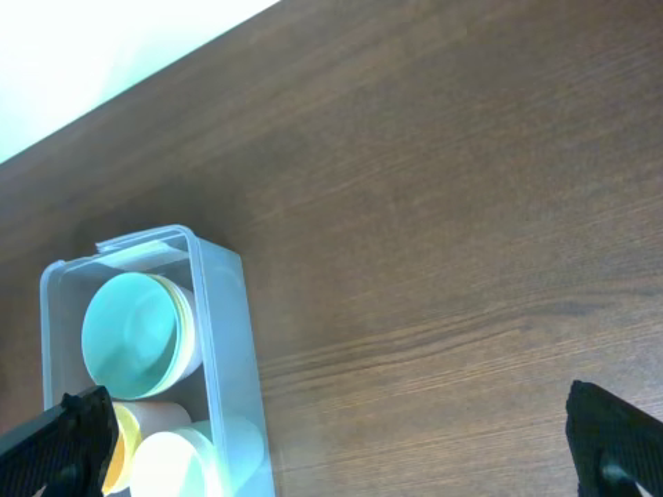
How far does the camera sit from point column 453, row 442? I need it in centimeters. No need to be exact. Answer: Looks like 38 centimeters.
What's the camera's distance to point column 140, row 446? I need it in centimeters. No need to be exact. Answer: I'd estimate 35 centimeters.
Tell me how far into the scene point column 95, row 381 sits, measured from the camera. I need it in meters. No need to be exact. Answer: The camera is 0.44 meters from point column 95, row 381.
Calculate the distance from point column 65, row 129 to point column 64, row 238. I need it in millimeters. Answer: 156 millimeters or so.
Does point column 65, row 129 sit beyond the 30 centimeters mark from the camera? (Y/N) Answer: Y
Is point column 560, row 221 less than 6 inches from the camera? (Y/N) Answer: N
